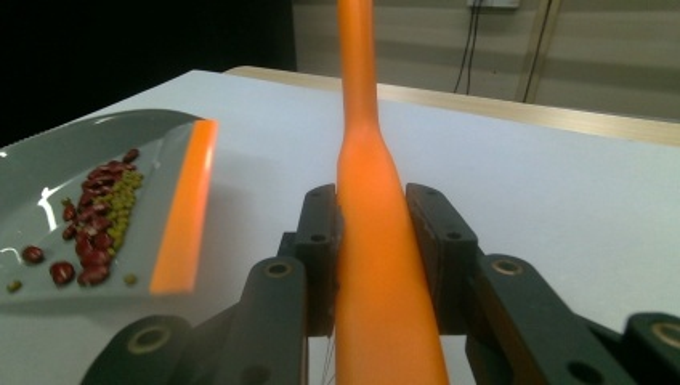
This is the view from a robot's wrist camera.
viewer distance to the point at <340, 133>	36.5 centimetres
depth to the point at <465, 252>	7.4 centimetres
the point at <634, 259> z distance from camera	21.1 centimetres
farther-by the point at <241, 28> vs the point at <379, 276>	106.6 centimetres
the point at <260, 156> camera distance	33.9 centimetres
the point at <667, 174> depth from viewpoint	27.4 centimetres
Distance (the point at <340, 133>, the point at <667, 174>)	27.8 centimetres
